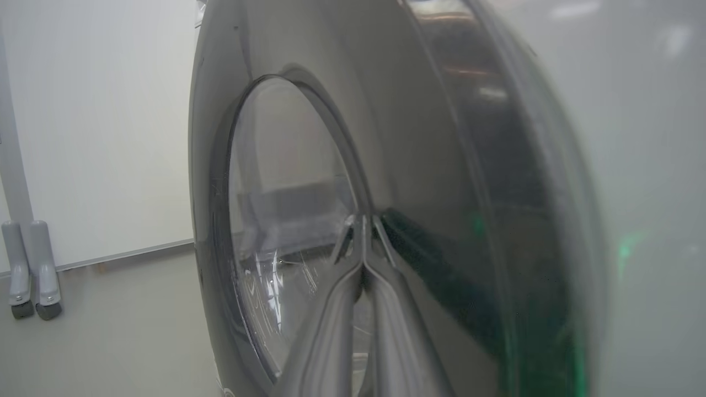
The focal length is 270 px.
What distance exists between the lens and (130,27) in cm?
77.3

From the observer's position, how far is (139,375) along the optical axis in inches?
23.63

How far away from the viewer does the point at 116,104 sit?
81.2cm

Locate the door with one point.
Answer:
[430,165]

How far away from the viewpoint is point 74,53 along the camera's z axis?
743 millimetres

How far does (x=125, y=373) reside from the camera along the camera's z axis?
603 mm

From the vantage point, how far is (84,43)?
743 mm

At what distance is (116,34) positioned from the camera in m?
0.764

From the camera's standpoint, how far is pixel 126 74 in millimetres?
802
